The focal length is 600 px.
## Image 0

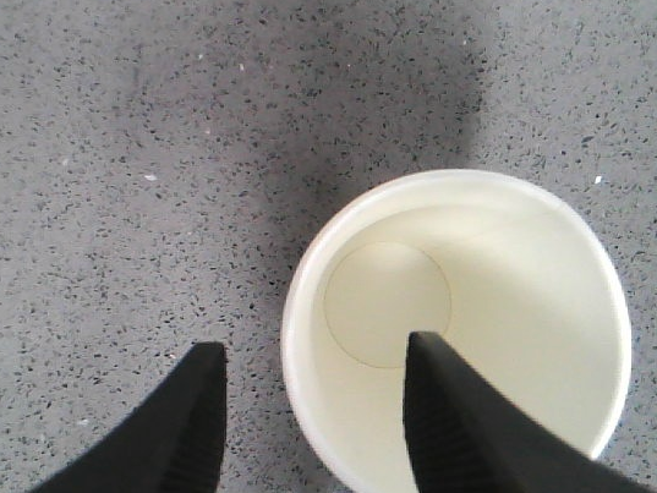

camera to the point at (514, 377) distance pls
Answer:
19.0 cm.
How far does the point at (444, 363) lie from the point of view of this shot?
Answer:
10.3 cm.
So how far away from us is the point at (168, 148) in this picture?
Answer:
28.0 cm.
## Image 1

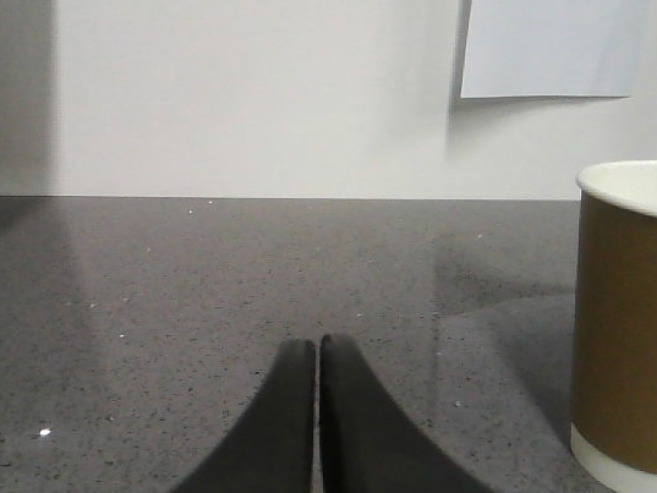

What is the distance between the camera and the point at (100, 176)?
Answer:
65.7 cm.
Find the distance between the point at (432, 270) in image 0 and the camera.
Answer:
25.7 cm.
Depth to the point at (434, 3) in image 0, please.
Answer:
29.0 cm.
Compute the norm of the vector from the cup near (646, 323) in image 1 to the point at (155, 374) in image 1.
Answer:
25.2 cm.
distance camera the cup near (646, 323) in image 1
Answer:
23.5 cm.
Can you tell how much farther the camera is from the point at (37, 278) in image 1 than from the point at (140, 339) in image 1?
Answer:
8.9 cm.
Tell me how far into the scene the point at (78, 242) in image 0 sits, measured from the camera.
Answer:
27.6 cm.
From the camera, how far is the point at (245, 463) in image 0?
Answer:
28.1 cm.
